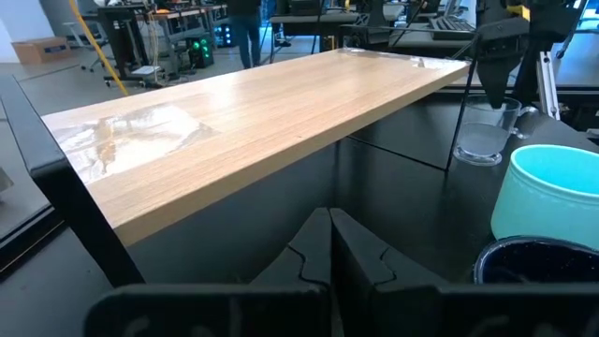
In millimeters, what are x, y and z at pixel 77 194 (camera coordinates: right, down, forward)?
(-74, 7, 99)

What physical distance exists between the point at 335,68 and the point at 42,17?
5809mm

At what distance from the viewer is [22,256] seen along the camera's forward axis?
1.021 ft

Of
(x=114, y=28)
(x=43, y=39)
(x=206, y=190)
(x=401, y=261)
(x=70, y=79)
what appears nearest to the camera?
(x=401, y=261)

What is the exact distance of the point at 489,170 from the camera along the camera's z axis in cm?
41.5

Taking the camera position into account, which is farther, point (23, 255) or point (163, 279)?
point (23, 255)

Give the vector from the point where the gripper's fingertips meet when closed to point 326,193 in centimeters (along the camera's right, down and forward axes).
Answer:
(2.0, 0.8, 27.6)

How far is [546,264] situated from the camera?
0.557 ft

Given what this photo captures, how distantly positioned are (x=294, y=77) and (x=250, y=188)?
0.511 ft

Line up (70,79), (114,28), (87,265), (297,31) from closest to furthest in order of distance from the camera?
(87,265) → (297,31) → (114,28) → (70,79)

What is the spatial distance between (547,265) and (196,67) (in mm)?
4718

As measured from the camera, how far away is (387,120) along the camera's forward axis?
590 mm

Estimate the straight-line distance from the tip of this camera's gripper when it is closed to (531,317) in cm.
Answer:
7.5

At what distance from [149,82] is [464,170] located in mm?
3934

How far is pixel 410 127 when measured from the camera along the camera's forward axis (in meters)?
0.555

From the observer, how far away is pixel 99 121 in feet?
0.749

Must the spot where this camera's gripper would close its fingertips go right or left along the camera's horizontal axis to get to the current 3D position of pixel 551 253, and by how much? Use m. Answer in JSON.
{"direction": "right", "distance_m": 0.132}

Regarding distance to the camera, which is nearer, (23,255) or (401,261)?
(401,261)

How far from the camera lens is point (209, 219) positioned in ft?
1.146

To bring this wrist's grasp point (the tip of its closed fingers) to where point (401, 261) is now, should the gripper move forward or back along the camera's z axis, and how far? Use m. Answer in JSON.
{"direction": "back", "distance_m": 0.043}

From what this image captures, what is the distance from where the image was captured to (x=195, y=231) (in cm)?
33.1

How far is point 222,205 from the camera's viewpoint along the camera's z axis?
371 mm

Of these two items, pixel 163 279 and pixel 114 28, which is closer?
pixel 163 279

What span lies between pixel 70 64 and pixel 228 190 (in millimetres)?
5631

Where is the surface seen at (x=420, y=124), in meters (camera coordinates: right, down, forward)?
(0.222, -0.089, 0.566)

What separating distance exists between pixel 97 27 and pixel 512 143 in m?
4.877

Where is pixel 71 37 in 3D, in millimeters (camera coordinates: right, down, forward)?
(-3537, -2053, 4600)
